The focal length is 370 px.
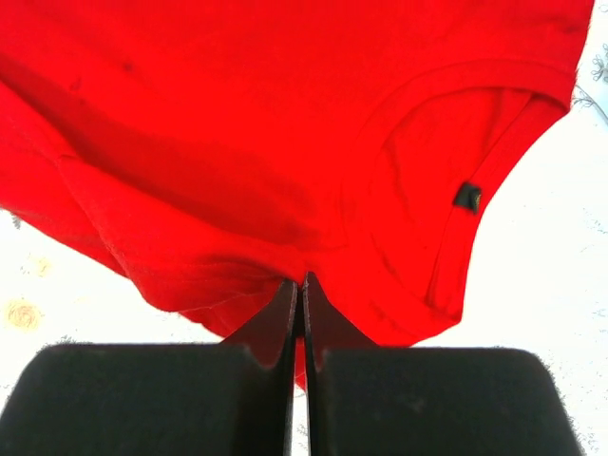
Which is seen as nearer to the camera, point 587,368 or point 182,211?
point 182,211

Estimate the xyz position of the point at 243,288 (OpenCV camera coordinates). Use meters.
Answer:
(-0.033, 0.031, 0.204)

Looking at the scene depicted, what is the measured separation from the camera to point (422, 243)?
0.775ft

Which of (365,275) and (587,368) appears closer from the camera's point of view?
(365,275)

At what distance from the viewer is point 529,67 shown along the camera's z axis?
217mm

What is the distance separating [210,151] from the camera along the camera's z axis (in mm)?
220

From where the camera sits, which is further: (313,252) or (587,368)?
(587,368)

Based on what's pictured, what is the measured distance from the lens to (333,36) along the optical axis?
219 millimetres

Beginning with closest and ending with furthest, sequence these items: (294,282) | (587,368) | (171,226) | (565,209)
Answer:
(294,282), (171,226), (565,209), (587,368)

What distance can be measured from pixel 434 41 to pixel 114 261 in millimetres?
236

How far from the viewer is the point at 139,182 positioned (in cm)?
22.2

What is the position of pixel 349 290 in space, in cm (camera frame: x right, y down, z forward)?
(2.8, 3.6, 23.3)

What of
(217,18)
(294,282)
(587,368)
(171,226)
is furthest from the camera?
(587,368)

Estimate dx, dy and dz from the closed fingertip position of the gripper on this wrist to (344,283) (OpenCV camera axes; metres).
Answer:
(0.026, 0.013, 0.084)

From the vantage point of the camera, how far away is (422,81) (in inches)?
8.55

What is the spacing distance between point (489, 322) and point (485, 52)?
0.18 metres

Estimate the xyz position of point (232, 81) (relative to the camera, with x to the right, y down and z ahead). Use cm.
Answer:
(-4.2, -8.8, 21.8)

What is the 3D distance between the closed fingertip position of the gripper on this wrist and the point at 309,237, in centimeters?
8.1

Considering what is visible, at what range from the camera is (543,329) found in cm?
27.3

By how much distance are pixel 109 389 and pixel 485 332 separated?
0.948 ft

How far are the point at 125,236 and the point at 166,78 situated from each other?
0.10m

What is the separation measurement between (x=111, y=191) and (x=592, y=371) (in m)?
0.36

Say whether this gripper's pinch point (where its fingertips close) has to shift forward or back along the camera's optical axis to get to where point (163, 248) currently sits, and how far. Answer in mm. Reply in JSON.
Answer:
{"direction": "forward", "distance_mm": 43}

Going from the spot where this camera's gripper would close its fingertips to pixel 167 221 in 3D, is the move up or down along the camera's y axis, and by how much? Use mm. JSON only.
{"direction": "up", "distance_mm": 25}

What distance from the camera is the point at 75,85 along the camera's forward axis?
212 millimetres

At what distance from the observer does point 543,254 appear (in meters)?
0.26

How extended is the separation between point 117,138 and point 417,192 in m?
0.18
